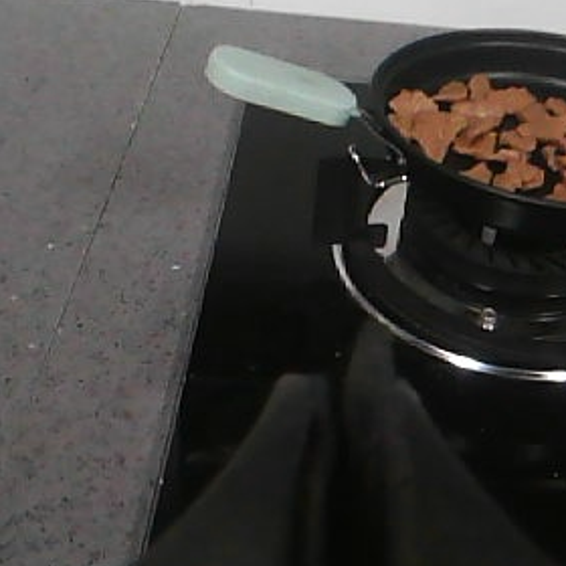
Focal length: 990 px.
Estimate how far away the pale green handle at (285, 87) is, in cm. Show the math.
True size ≈ 6.5 cm
Edges: (206, 64), (359, 110)
Size in pixels = sqrt((359 - 206)^2 + (110 - 64)^2) = 160 px
Distance = focal length * true size / size in pixels = 990 * 6.5 / 160 = 40.2 cm
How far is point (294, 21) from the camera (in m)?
0.705
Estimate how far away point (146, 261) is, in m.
0.481
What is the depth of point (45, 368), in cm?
42.1
